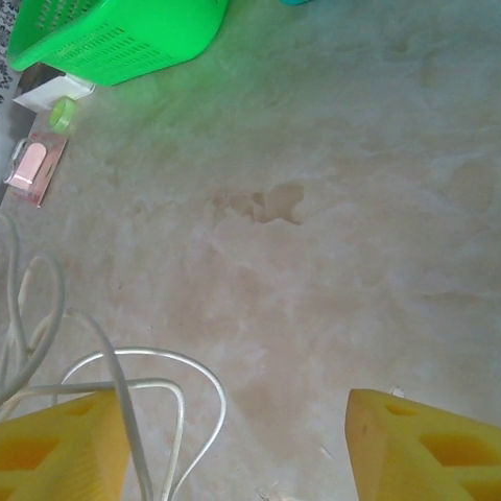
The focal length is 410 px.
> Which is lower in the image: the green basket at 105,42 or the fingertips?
The fingertips are lower in the image.
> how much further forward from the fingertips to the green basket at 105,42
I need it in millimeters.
Still 310 millimeters.
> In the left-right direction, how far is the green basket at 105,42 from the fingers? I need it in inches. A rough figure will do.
Probably 4 inches left.
